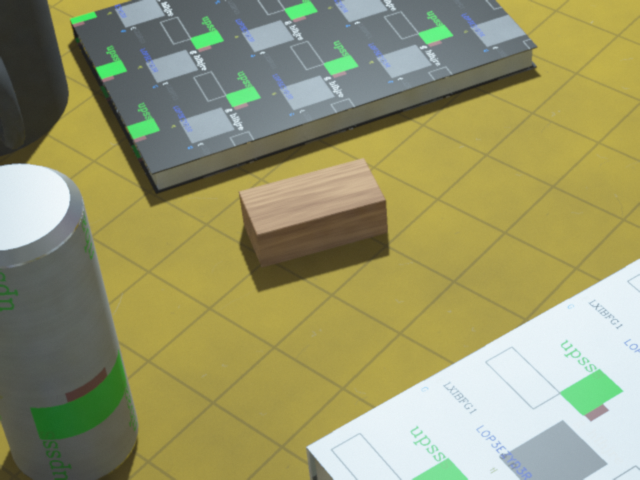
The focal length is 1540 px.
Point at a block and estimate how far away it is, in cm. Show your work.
Location: (313, 212)
Opposite edges: (246, 230), (382, 193)
Apparent size = sqrt((382 - 246)**2 + (230 - 193)**2) = 141 px
True size ~ 6.5 cm
Depth = focal length * true size / apparent size = 1540 * 6.5 / 141 = 71.0 cm
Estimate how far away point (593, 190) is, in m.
0.725
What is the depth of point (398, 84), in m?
0.771
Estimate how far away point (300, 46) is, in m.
0.800
